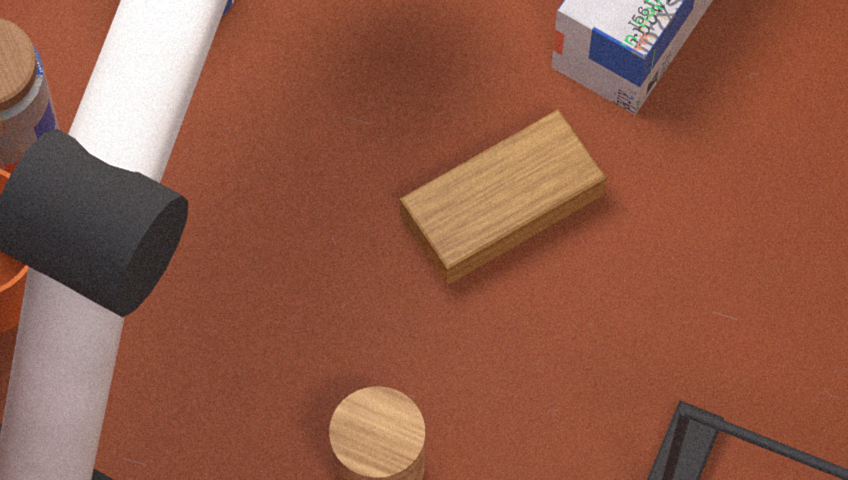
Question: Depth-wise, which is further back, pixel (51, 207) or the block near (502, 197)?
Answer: The block near (502, 197).

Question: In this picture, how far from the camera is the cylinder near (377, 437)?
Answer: 5.6 feet.

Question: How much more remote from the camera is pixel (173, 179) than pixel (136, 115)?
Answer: 1.2 feet.

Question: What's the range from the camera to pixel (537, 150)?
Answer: 6.0 feet.

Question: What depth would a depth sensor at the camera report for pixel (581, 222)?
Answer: 6.0 feet.

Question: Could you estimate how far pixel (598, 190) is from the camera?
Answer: 6.0 feet.

